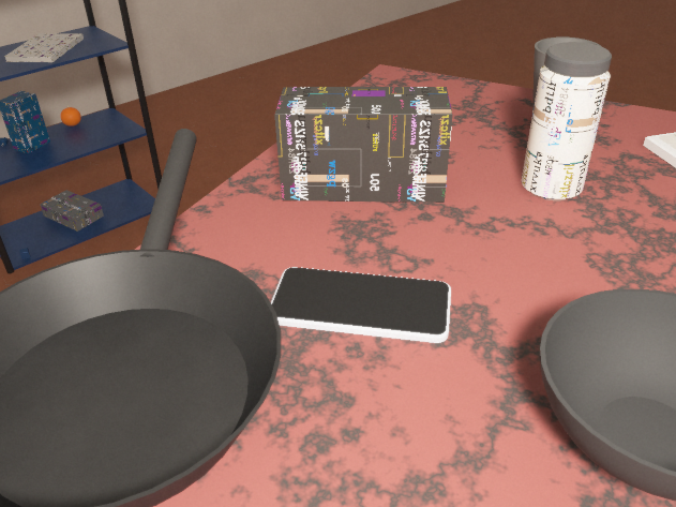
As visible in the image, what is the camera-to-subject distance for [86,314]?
51.5cm

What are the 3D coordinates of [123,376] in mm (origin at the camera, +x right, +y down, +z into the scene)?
(-157, 90, 465)

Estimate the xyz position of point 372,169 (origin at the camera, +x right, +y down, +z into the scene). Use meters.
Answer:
(0.034, -0.083, 0.639)

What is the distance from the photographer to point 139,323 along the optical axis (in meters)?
0.511

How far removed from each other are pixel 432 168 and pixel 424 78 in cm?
34.4

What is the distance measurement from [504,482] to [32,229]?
206.8 cm

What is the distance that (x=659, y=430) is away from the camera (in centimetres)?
42.0

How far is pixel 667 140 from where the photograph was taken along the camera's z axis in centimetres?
72.1

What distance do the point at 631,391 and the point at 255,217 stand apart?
0.370 metres

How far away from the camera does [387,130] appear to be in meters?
0.613

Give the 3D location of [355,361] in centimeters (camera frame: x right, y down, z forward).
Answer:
(1.3, 8.1, 47.9)

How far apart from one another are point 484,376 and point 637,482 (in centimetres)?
13.3

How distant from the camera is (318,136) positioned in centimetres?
62.0

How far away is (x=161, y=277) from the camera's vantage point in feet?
1.712

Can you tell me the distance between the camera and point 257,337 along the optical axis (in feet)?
1.531

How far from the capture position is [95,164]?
8.209ft

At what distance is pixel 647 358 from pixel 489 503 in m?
0.162

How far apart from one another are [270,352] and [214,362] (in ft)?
0.198
